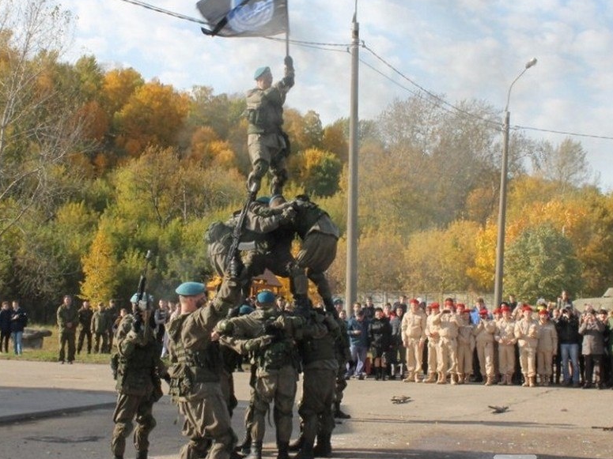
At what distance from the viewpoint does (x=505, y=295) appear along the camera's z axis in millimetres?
45156

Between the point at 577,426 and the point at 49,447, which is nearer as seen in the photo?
the point at 49,447

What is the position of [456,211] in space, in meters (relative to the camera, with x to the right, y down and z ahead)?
(9.18, -1.11, 59.61)

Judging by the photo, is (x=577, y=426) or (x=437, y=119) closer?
(x=577, y=426)

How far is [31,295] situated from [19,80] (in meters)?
14.5

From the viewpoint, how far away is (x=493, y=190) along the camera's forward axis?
5948 centimetres

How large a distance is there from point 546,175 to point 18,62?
1690 inches

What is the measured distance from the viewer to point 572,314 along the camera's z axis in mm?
21315

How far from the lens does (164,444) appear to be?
463 inches

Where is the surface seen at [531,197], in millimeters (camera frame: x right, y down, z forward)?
(13466, -1946, 58631)

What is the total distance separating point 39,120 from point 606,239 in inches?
1128

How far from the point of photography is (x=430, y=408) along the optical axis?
53.9 feet

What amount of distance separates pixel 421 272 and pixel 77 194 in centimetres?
1919

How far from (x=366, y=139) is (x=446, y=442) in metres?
50.2

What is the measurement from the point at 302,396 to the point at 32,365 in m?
15.1

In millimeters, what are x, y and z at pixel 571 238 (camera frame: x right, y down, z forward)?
(13106, 468, 48441)

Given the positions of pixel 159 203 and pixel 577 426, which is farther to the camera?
pixel 159 203

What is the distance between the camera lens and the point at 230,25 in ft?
38.9

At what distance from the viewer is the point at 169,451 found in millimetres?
11223

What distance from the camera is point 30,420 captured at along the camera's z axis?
45.6 ft

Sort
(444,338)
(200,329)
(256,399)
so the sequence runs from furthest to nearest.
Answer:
(444,338) > (256,399) > (200,329)

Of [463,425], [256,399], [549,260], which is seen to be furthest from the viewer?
[549,260]

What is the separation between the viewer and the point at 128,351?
9.43 m
